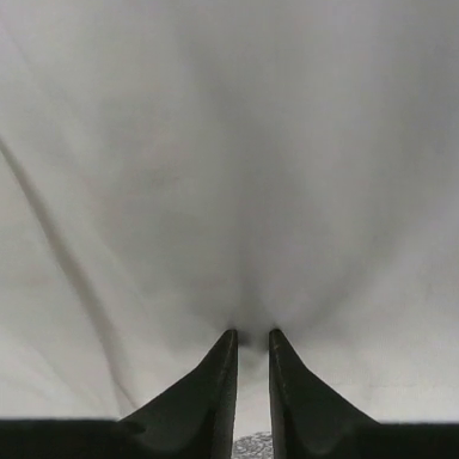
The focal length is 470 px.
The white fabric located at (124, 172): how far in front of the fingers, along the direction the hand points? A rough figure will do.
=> Approx. 1 centimeter.
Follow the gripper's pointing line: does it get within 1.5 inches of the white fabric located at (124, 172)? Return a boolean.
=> False
